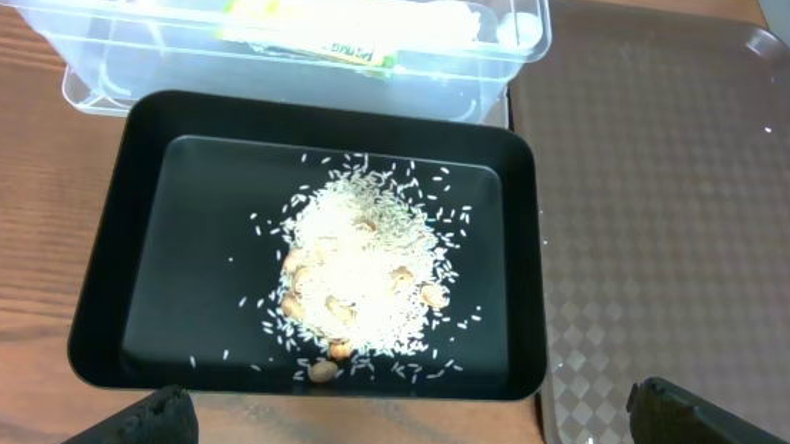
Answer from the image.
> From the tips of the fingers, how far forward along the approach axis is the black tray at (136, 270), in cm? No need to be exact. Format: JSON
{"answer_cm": 19}
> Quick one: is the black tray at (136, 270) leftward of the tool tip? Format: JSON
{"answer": true}
